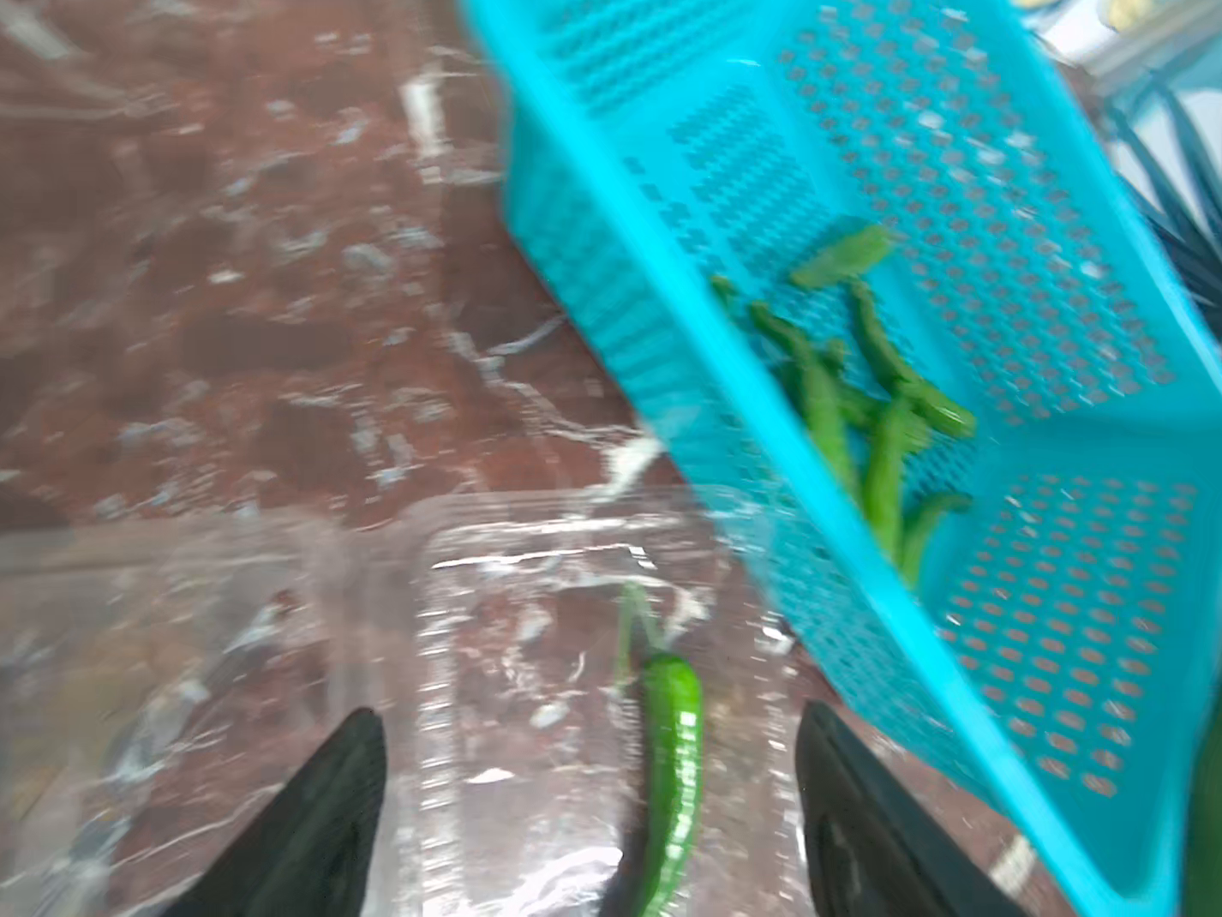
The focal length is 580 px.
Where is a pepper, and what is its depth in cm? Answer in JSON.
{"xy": [946, 415], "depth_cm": 31.6}
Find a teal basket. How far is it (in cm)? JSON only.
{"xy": [769, 62], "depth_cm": 33.3}
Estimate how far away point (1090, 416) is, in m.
0.325
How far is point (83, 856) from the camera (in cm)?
15.8
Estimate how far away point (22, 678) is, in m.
0.160
